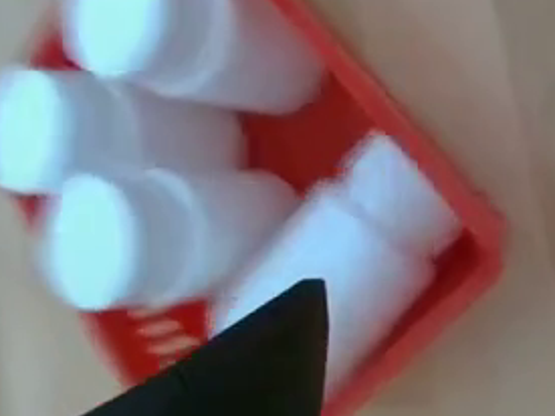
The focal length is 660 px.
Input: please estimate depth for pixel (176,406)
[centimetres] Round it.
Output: 7 cm
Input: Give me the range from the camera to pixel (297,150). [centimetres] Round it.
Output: 23 cm
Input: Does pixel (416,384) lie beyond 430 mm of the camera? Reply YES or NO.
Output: NO
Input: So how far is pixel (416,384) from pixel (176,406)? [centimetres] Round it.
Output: 15 cm
